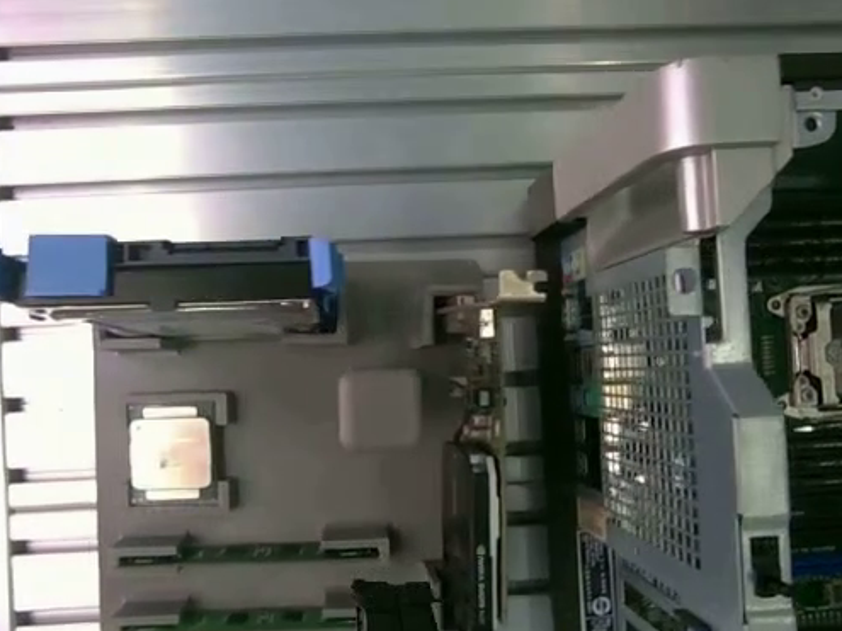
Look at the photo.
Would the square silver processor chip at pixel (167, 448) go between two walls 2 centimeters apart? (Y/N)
N

